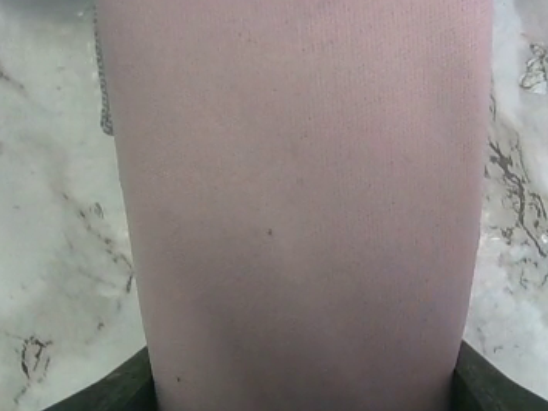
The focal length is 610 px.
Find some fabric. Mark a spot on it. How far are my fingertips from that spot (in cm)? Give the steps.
Where the fingertips would meet: at (312, 347), depth ~ 14.9 cm
Fabric: at (297, 40), depth ~ 9.5 cm
Ahead = object depth - fingertip depth = 9.5 - 14.9 = -5.4 cm
Right of the fingertips ~ 0.0 cm
Down from the fingertips ~ -5.5 cm
Straight-line distance = sqrt(ahead**2 + right**2 + down**2) = sqrt((-5.4)**2 + 0.0**2 + (-5.5)**2) = 7.7 cm
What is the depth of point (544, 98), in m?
0.15
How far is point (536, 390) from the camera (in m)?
0.17
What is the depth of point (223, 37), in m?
0.10
